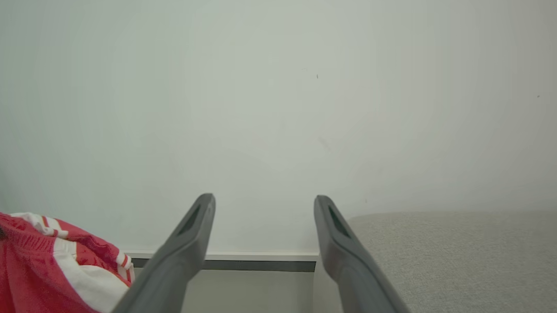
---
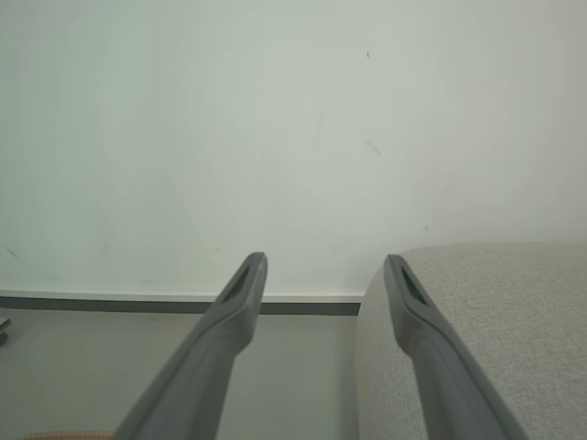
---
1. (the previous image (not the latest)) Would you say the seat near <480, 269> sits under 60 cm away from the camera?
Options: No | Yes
Yes
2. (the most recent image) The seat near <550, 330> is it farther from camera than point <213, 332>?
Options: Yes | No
Yes
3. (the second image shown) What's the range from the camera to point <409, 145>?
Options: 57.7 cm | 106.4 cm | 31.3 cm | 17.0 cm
57.7 cm
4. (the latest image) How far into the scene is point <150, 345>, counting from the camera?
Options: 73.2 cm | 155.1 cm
73.2 cm
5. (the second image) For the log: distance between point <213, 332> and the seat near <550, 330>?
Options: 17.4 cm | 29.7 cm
29.7 cm
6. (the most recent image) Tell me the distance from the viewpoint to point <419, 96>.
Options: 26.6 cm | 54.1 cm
54.1 cm
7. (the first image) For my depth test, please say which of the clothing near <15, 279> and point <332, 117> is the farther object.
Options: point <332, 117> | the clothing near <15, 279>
point <332, 117>
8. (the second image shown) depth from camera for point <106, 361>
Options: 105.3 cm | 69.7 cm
69.7 cm
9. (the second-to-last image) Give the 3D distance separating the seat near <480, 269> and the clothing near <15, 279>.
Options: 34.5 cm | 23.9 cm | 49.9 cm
49.9 cm
